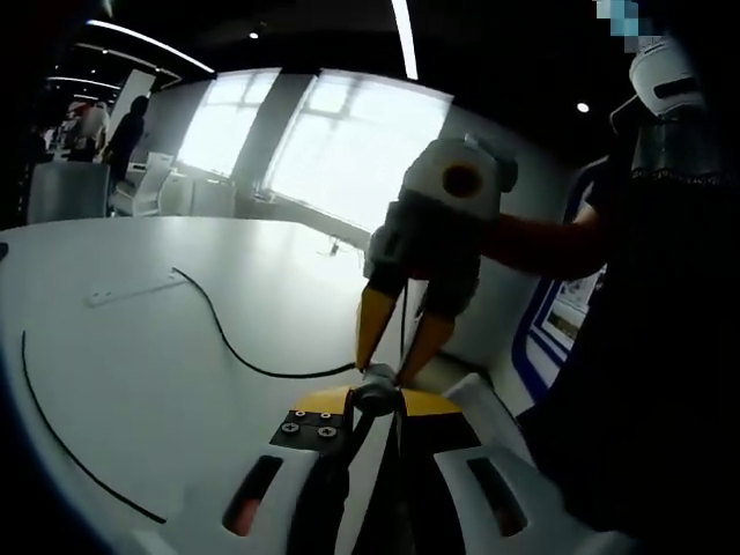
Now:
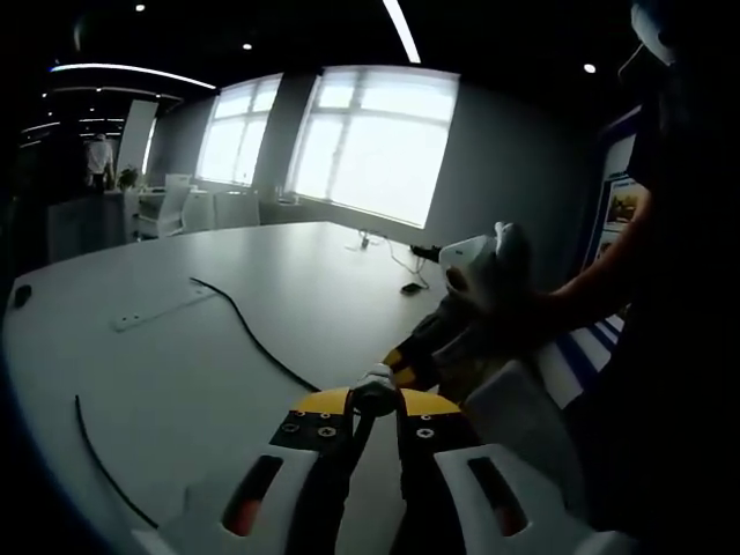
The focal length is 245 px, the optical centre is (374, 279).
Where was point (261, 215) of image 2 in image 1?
[236, 208]
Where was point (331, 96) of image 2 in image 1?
[323, 99]
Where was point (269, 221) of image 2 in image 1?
[243, 215]
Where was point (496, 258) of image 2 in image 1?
moved
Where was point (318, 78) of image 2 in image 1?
[314, 78]
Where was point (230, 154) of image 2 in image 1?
[215, 141]
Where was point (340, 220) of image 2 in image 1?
[312, 223]
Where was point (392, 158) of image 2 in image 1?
[372, 169]
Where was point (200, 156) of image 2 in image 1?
[185, 139]
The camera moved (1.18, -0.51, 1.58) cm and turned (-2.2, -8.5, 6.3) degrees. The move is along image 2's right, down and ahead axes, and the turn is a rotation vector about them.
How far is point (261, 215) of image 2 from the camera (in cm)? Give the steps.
Same point in image 1: (236, 208)
Lens distortion: too large to triangulate
Estimated depth: about 234.6 cm
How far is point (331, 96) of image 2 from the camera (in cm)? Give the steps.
Same point in image 1: (323, 99)
Lens distortion: too large to triangulate
Estimated depth: about 243.6 cm
